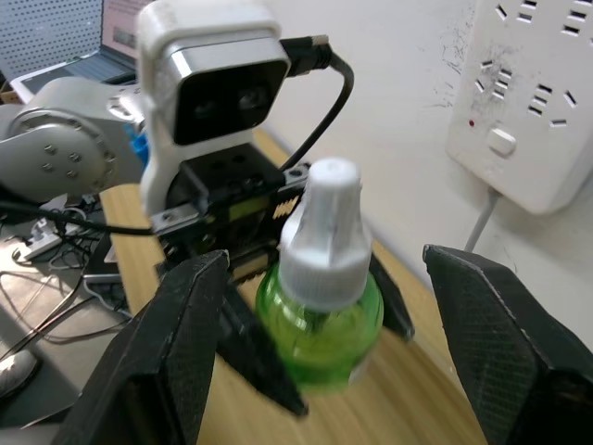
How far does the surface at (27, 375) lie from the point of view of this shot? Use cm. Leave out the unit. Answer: 89.5
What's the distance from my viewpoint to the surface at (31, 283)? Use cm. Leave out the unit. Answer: 101.4
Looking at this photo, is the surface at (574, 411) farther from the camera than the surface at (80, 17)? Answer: No.
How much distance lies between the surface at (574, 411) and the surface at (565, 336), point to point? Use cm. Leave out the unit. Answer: 1.2
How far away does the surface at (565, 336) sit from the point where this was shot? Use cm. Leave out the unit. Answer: 6.2
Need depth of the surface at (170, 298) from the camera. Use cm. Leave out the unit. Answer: 7.4
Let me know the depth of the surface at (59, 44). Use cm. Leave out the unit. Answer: 94.8
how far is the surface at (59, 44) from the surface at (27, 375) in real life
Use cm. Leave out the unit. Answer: 85.5
